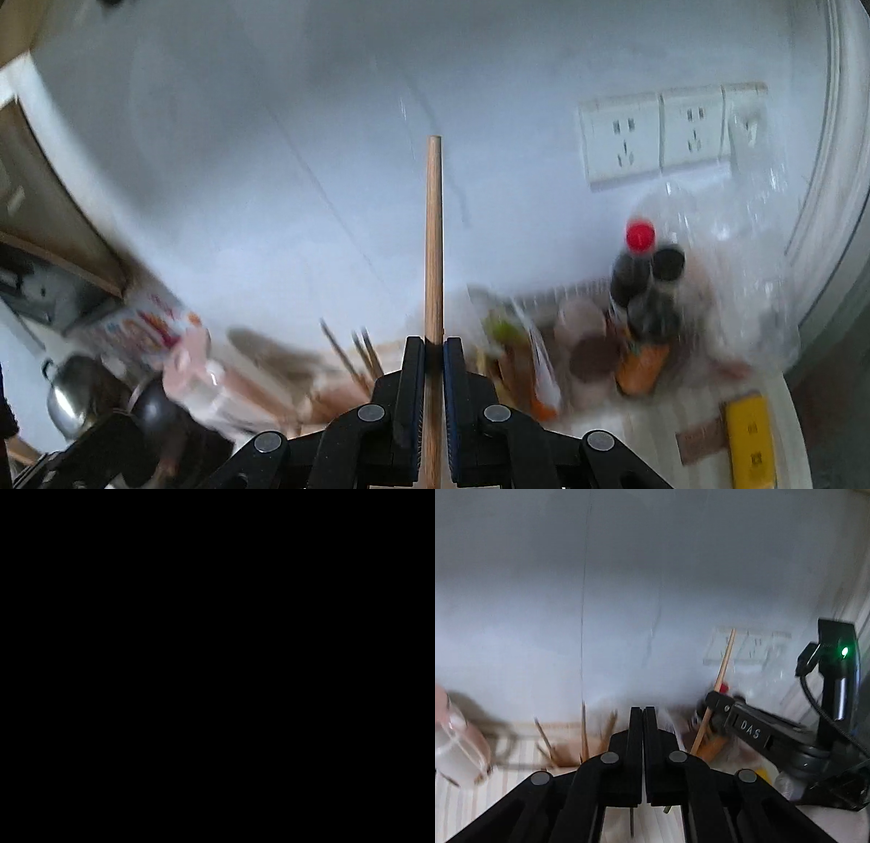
Question: Find the depth of point (520, 676).
Answer: 369 mm.

Question: Is point (597, 527) nearer the camera than the holder at (566, 755), or is it the reverse?
Answer: Point (597, 527).

Question: Kindly provide the distance between the holder at (566, 755) and the white wall at (602, 571).
Answer: 278 mm.

